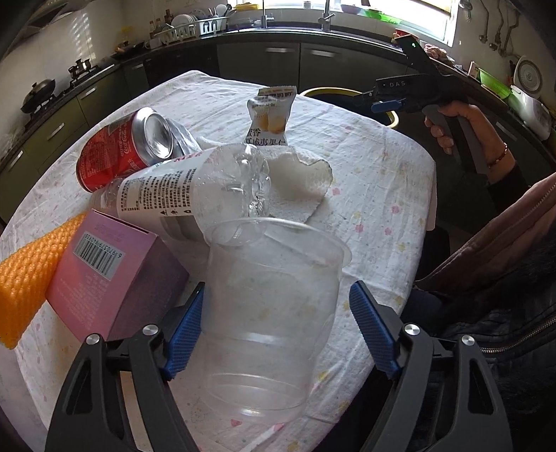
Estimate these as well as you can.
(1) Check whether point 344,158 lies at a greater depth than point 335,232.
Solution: yes
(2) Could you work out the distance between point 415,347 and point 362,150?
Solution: About 24.1 cm, straight-line.
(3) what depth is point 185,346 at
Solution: Maybe 7.5 cm.
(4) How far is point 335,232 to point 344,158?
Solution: roughly 10.6 cm
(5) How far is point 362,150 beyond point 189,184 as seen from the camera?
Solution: It's 13.0 cm deeper.
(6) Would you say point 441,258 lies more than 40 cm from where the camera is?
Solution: yes
